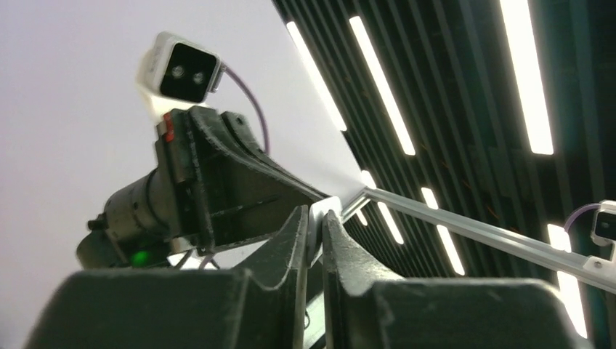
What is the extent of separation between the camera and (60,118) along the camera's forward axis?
0.626 m

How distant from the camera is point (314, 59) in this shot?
3.622 metres

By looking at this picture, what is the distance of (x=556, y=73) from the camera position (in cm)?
177.4

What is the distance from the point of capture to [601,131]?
1787 mm

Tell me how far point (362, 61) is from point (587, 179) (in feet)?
6.748

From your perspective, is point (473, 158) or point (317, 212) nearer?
point (317, 212)

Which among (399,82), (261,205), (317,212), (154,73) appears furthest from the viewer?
(399,82)

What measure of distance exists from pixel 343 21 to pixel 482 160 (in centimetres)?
180.4

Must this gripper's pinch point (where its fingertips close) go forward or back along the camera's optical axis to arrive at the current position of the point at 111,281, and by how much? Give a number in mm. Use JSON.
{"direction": "back", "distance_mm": 116}

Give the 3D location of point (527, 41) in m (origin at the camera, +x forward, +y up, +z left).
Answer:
(1.639, 0.704, -1.130)

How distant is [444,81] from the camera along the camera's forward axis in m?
2.519

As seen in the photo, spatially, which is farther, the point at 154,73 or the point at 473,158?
the point at 473,158

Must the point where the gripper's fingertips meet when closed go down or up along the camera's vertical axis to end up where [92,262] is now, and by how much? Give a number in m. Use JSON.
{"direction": "down", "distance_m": 0.061}

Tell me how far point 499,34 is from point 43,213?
8.186ft

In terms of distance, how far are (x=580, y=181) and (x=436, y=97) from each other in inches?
47.47

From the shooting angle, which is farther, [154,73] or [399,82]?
[399,82]

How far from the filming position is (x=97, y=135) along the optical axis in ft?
2.170

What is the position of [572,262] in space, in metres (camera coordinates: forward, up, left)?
(0.505, -0.144, -0.423)

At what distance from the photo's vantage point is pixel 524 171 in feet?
8.072

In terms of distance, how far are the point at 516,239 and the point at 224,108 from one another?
0.693 metres

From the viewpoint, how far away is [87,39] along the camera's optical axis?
0.622 metres

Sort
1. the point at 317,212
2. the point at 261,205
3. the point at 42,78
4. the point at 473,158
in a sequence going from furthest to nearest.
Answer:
the point at 473,158 > the point at 42,78 > the point at 261,205 > the point at 317,212

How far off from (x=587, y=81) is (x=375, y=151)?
2.180 m

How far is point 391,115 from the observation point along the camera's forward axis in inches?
120.98

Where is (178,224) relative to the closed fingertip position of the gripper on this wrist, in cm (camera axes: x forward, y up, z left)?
(5.4, -1.3, 8.8)

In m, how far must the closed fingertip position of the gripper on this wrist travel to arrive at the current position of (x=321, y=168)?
0.777

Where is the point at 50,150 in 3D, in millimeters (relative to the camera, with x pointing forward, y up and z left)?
(628, 48, 532)
